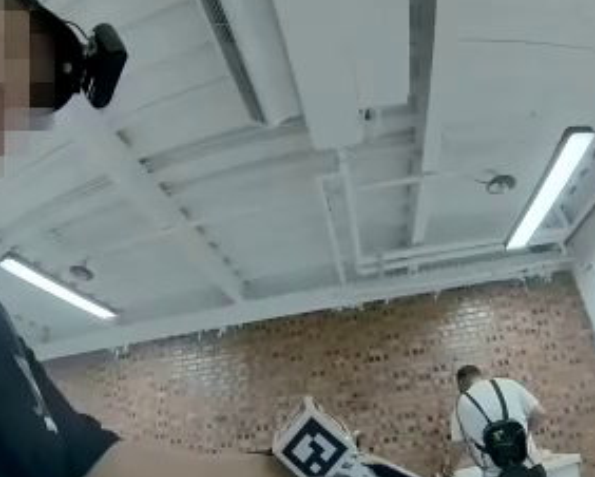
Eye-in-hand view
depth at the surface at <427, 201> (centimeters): 230.2
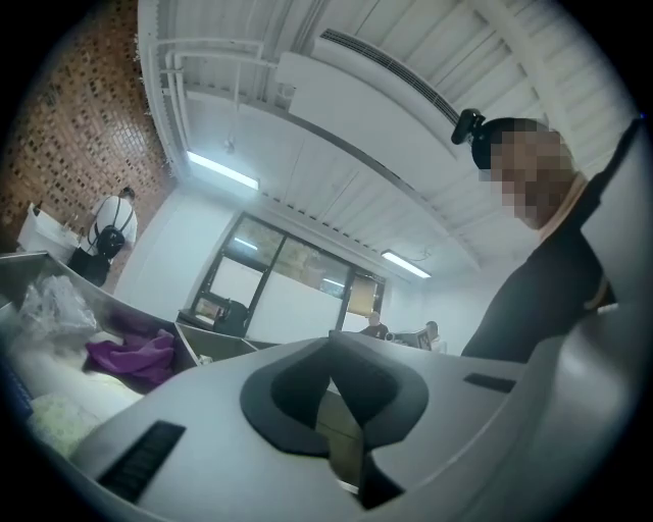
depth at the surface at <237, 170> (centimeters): 164.9
